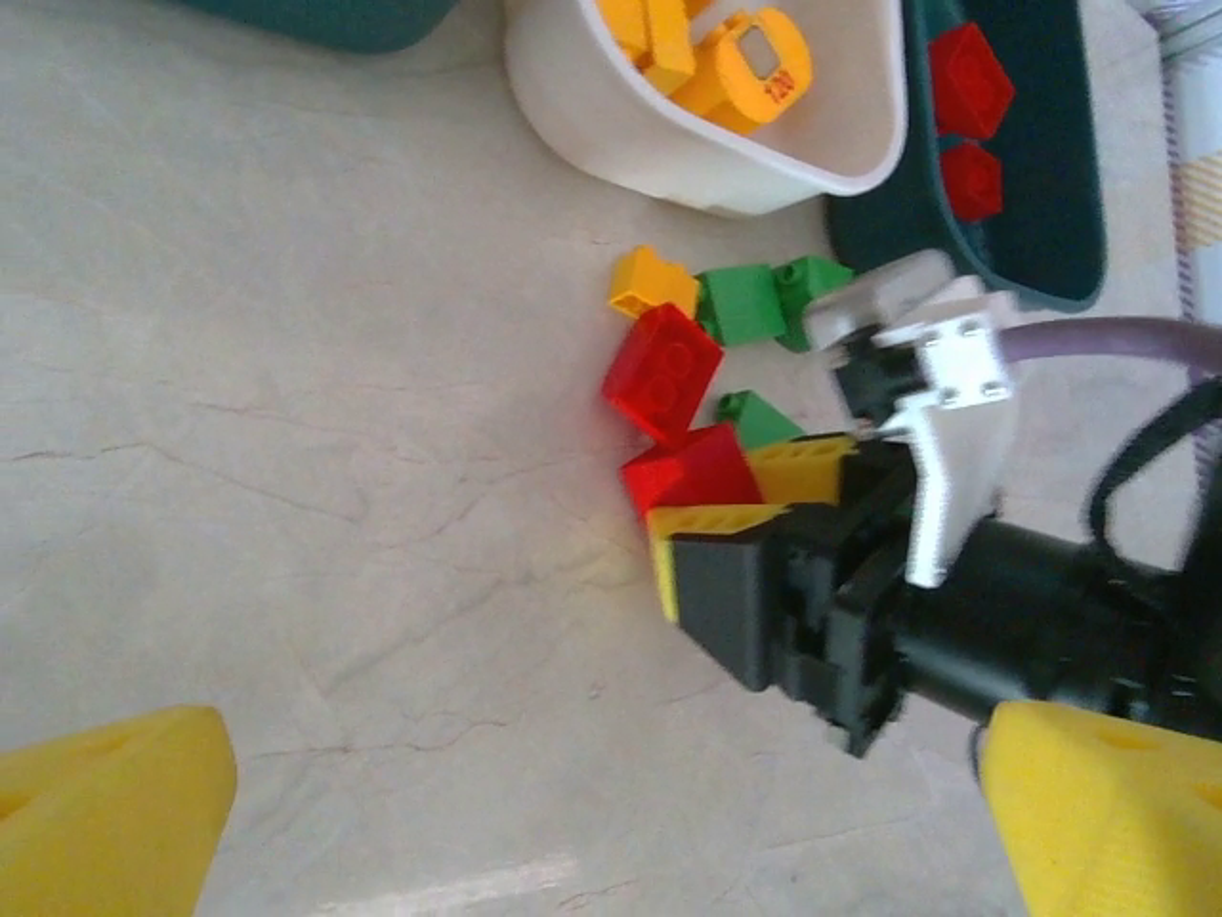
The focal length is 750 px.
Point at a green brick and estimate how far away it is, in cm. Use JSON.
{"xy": [760, 425], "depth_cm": 30.9}
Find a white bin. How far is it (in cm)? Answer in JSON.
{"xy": [583, 96], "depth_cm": 24.2}
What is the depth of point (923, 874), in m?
0.361
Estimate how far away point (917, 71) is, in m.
0.315
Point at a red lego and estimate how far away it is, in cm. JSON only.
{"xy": [663, 367], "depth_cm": 27.5}
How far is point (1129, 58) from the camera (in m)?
0.634
